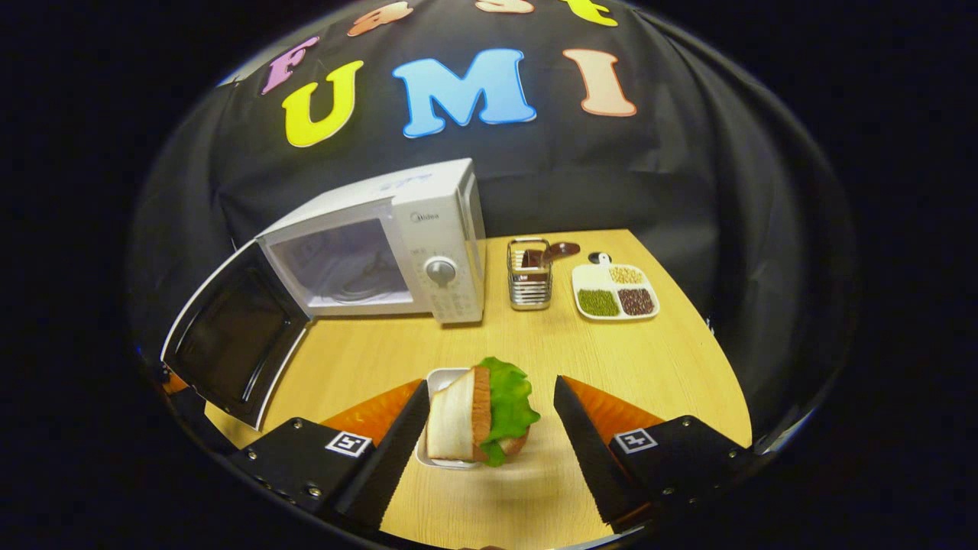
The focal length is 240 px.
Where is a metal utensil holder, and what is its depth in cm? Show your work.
Pixel: (531, 279)
Edge pixels: (508, 274), (551, 274)
Size in the image = 551 - 508 = 43 px
Physical size ≈ 6.8 cm
Distance = focal length × physical size / size in the image = 240 × 6.8 / 43 = 38.0 cm
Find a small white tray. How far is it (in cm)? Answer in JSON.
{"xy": [589, 276], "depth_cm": 45.4}
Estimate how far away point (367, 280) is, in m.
0.465
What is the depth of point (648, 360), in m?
0.290
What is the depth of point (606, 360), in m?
0.310
